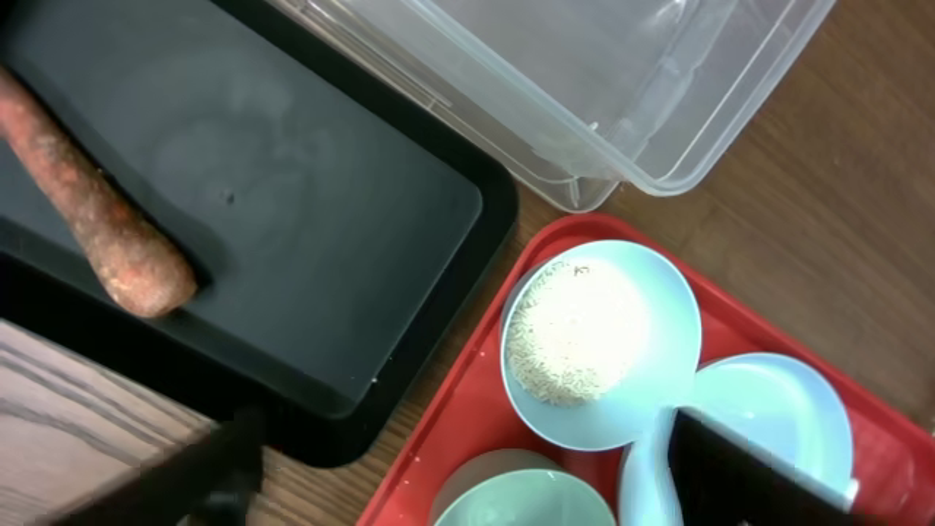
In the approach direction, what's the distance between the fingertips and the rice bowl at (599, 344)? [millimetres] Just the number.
180
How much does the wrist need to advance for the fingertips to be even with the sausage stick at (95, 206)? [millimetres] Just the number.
142
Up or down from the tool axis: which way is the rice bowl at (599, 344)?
down
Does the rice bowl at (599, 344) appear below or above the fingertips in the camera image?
above
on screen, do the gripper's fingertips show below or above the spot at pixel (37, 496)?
above
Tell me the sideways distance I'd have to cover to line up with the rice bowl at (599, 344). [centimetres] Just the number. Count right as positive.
8.4
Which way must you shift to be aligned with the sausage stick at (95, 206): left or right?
left
